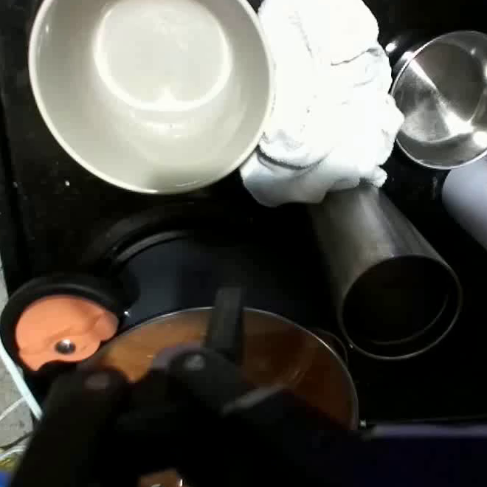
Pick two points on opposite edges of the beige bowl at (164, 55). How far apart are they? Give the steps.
Actual span ≈ 15.7 cm
Opposite edges: (32, 88), (275, 88)
Span in pixels = 275 - 32 = 243 px
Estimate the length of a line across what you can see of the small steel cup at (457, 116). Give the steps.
Actual span ≈ 11.2 cm
Opposite edges: (449, 32), (463, 165)
Span in pixels = √((463 - 449)² + (165 - 32)²) = 134 px
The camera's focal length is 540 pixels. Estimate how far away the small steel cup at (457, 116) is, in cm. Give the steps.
Distance from the camera = focal length · actual span / span in pixels = 540 · 11.2 / 134 = 45.1 cm
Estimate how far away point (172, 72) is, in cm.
41.8
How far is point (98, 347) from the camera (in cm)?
35.6
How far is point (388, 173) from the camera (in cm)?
50.6
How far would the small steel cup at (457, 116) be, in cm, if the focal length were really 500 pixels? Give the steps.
Distance from the camera = focal length · actual span / span in pixels = 500 · 11.2 / 134 = 41.8 cm
